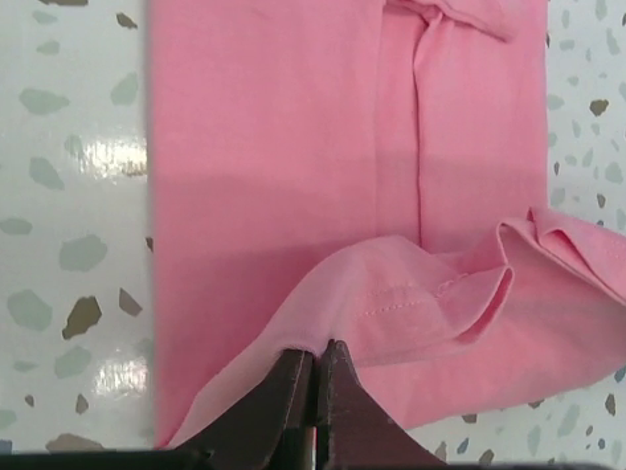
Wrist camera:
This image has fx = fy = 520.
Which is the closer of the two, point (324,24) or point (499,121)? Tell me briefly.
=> Of point (499,121) and point (324,24), the one nearer the lens is point (324,24).
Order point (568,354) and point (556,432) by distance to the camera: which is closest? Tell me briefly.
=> Between point (568,354) and point (556,432), the one closer to the camera is point (568,354).
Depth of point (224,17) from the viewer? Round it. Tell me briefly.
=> The z-distance from the camera to point (224,17) is 25cm.
